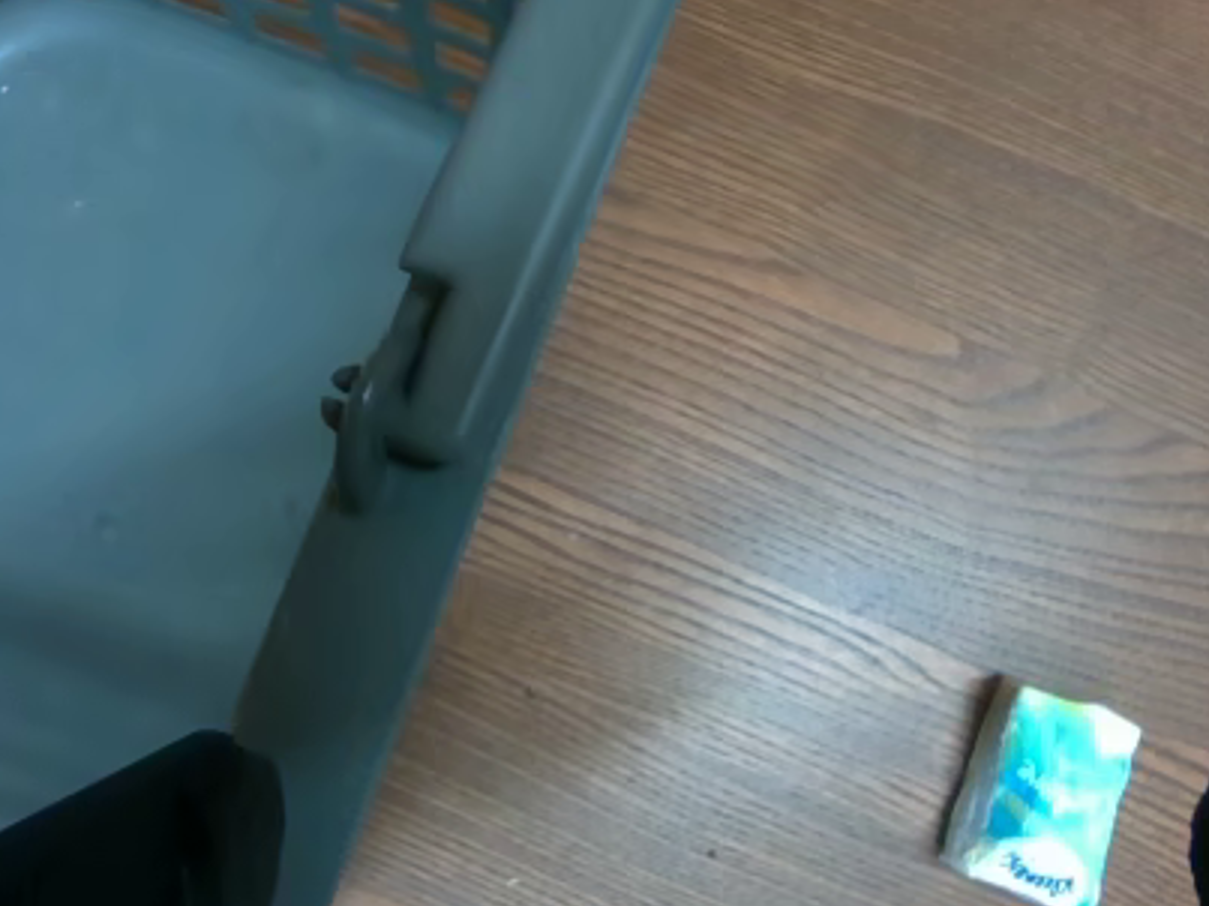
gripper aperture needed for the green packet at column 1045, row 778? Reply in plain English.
The green packet at column 1045, row 778 is roughly 5.3cm across.
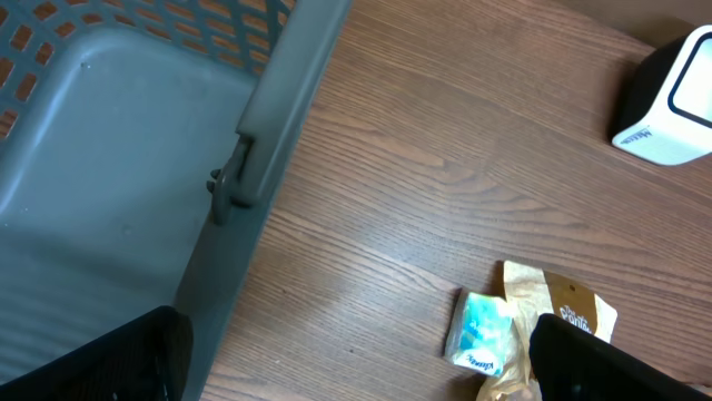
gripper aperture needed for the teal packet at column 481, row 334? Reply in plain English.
The teal packet at column 481, row 334 is roughly 5.6cm across.
